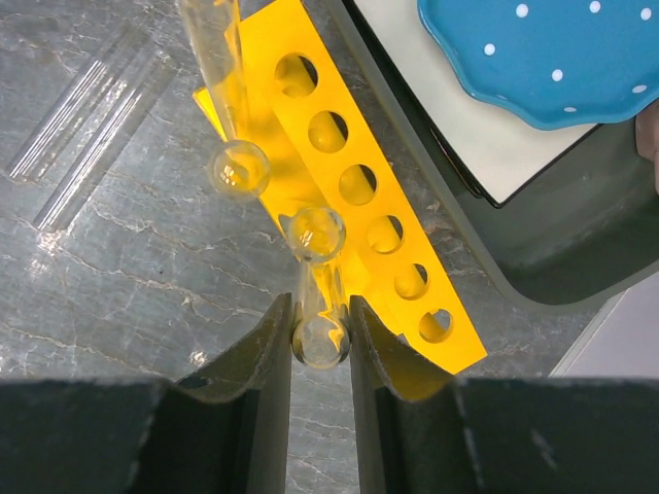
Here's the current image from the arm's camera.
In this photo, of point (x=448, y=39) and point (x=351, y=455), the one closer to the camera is point (x=448, y=39).
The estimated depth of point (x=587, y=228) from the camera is 33 centimetres.
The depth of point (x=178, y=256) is 30 centimetres.
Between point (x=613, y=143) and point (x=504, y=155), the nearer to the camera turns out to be point (x=504, y=155).
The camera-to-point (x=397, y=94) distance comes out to 28 centimetres.
